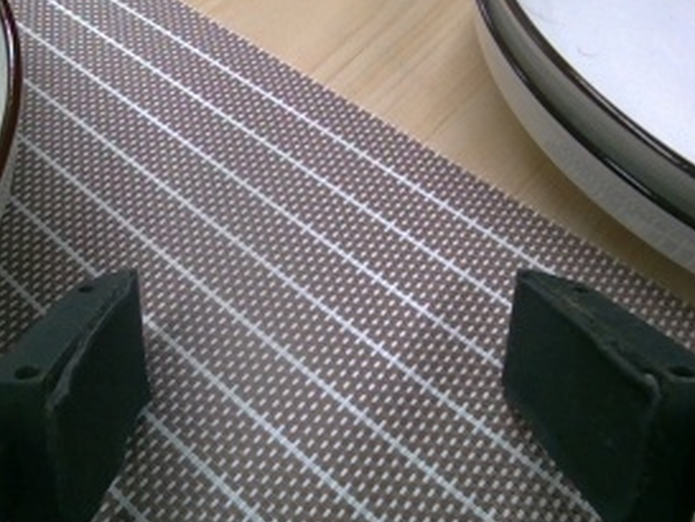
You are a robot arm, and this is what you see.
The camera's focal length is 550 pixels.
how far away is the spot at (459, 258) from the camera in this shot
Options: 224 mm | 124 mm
124 mm

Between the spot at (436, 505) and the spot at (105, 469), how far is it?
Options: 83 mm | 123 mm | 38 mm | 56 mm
56 mm

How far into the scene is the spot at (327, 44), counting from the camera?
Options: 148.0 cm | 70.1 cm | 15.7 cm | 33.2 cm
15.7 cm

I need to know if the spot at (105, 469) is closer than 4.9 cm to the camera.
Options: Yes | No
No

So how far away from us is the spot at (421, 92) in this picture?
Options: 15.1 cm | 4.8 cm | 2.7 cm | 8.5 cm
15.1 cm

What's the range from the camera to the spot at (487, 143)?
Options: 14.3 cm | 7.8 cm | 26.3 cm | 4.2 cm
14.3 cm

